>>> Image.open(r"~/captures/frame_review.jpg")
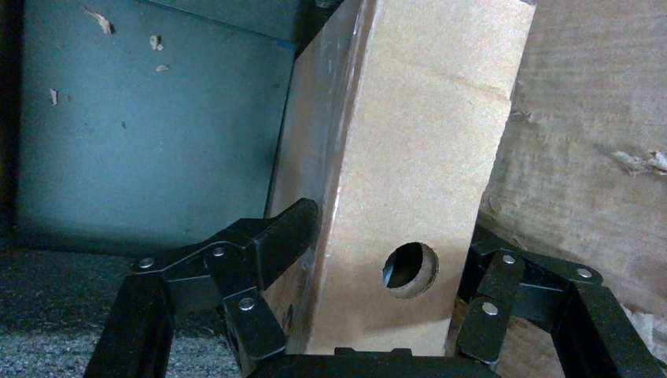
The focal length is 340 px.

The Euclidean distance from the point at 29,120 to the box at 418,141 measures 28.4 centimetres.
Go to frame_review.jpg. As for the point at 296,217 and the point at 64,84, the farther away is the point at 64,84.
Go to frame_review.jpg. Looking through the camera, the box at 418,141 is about 11.5 centimetres away.
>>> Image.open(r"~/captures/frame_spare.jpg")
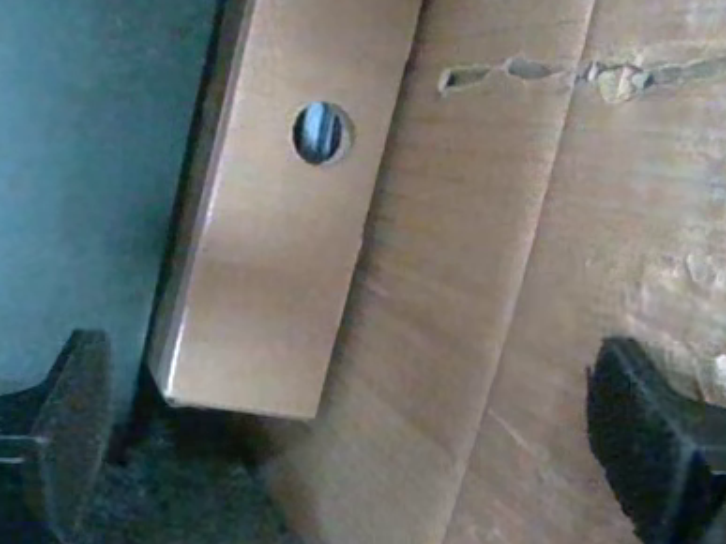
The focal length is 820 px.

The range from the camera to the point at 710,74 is 15.3 centimetres.
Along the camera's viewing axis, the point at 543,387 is 17.6 centimetres out.
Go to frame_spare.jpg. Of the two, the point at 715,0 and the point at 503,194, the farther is the point at 503,194.
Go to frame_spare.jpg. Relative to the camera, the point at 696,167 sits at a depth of 15.2 centimetres.
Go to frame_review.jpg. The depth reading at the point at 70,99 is 25.0 centimetres.
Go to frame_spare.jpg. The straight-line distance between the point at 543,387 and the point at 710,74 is 6.8 centimetres.
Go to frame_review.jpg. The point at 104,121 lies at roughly 26.0 centimetres from the camera.
